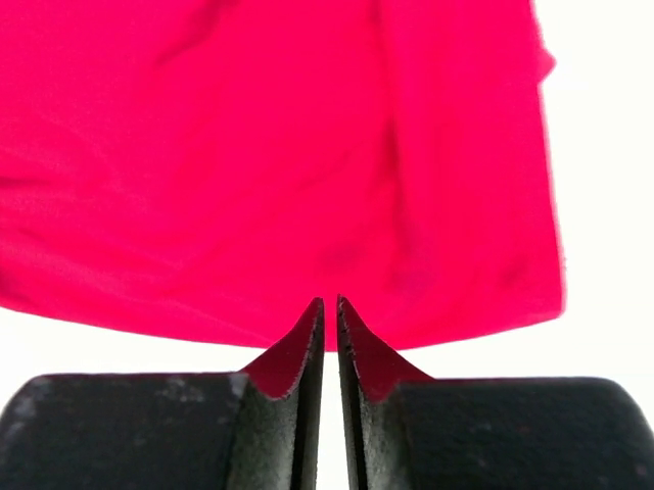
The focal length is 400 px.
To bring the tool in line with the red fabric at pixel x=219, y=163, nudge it left.
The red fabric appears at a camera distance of 21.0cm.
